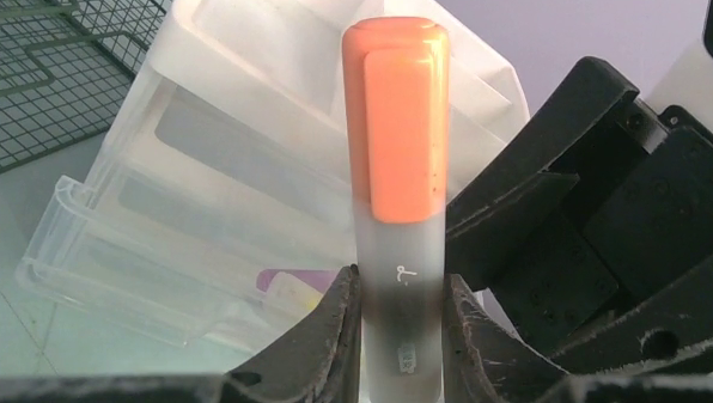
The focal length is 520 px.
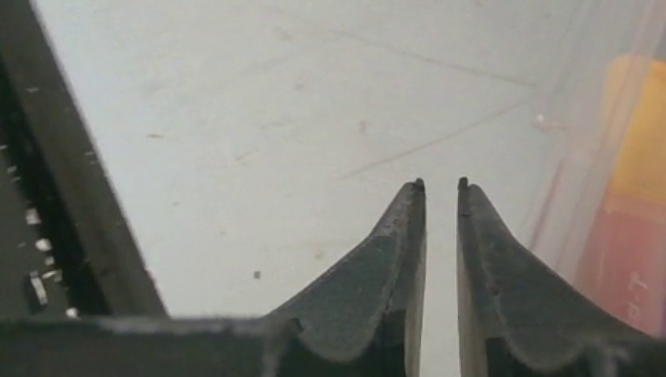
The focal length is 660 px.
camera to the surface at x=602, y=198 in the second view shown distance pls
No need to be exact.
16 cm
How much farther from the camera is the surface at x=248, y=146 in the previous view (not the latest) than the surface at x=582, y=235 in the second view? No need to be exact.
16 cm
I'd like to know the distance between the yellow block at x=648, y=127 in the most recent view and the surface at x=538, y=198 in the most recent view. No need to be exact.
16 cm
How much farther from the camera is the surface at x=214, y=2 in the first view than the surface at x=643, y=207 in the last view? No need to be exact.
15 cm
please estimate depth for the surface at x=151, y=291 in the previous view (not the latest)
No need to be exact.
25 cm
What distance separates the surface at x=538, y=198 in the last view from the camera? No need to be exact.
32 cm
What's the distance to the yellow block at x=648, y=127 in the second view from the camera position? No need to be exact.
16 cm
